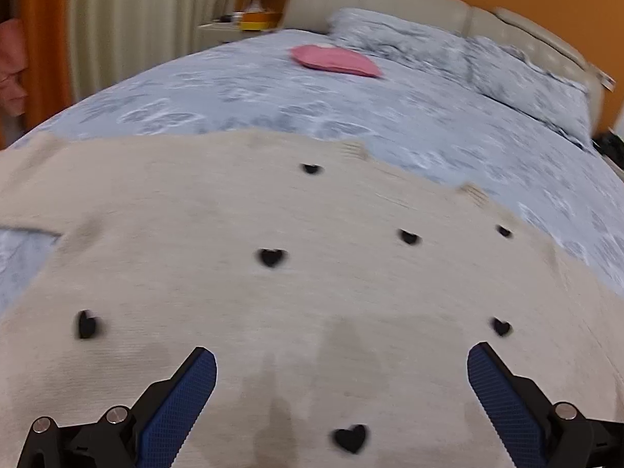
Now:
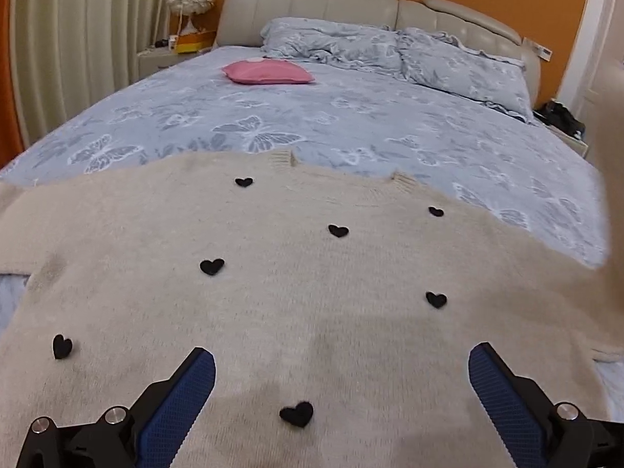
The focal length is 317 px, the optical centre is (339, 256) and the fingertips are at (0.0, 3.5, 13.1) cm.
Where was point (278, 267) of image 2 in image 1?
[344, 267]
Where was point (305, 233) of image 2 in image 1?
[374, 234]
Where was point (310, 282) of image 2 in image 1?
[377, 290]
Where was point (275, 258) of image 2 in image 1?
[341, 257]
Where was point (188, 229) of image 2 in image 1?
[247, 210]
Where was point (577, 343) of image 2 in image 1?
[622, 390]
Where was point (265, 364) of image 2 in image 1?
[322, 376]
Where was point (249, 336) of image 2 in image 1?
[307, 341]
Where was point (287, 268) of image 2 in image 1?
[354, 270]
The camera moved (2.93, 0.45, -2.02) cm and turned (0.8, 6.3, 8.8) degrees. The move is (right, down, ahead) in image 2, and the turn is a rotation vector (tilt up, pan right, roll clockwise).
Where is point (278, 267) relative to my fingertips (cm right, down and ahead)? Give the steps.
Same point in image 1: (344, 267)
Lens distortion: small
Without the rotation = (344, 267) rotated by (-0.8, -6.3, -8.8) degrees = (311, 273)
Disparity in x = 311 − 278 = 33 px
Pixels from centre = 311 − 339 = -28 px
Depth = (focal length × move right − pixels from centre × move ahead) / disparity = (317 × 2.93 − (-28) × (-2.02)) / 33 = (928.81 − 56.56) / 33 = 872.25 / 33 = 26.4 cm
Right of the camera = (x − centre x) × depth / focal length = (278 − 339) × 26.4 / 317 = -5.1 cm
Down from the camera = (y − centre y) × depth / focal length = (267 − 256) × 26.4 / 317 = 0.9 cm
From the fingertips = (right, down, depth) − fingertips = (-5.1, 0.9, 26.4) − (0.0, 3.5, 13.1) = (-5.1, -2.6, 13.3) cm
Between the fingers? no
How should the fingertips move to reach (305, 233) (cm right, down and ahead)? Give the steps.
Same point in image 1: (374, 234)
Lens distortion: small
Without the rotation = (374, 234) rotated by (-0.8, -6.3, -8.8) degrees = (336, 236)
Disparity in x = 336 − 305 = 31 px
Pixels from centre = 336 − 339 = -3 px
Depth = (focal length × move right − pixels from centre × move ahead) / disparity = (317 × 2.93 − (-3) × (-2.02)) / 31 = (928.81 − 6.06) / 31 = 922.75 / 31 = 29.8 cm
Right of the camera = (x − centre x) × depth / focal length = (305 − 339) × 29.8 / 317 = -3.2 cm
Down from the camera = (y − centre y) × depth / focal length = (233 − 256) × 29.8 / 317 = -2.2 cm
From the fingertips = (right, down, depth) − fingertips = (-3.2, -2.2, 29.8) − (0.0, 3.5, 13.1) = (-3.2, -5.7, 16.7) cm
Between the fingers? no
